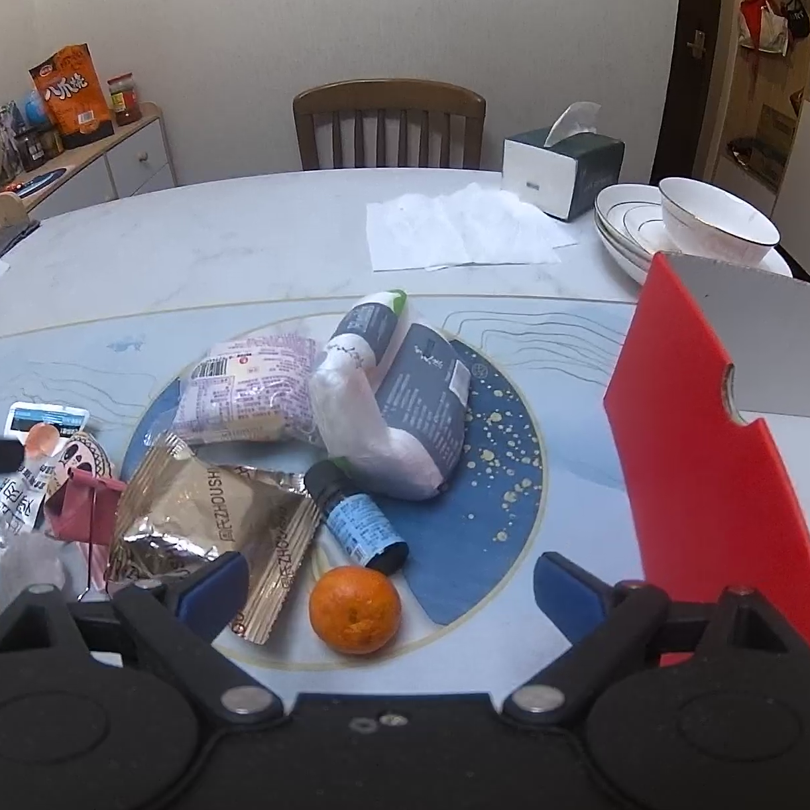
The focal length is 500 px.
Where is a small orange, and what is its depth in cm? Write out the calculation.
Pixel: (356, 607)
Edges: (309, 609), (401, 609)
Apparent span = 401 - 309 = 92 px
Actual span ≈ 3.7 cm
Depth = focal length × actual span / apparent span = 500 × 3.7 / 92 = 20.1 cm
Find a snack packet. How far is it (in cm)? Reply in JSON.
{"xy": [186, 511], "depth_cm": 20.1}
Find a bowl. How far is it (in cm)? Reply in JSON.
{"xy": [705, 232], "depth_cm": 29.8}
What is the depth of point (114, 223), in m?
0.517
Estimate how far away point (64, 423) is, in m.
0.275
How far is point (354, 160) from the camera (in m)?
1.102
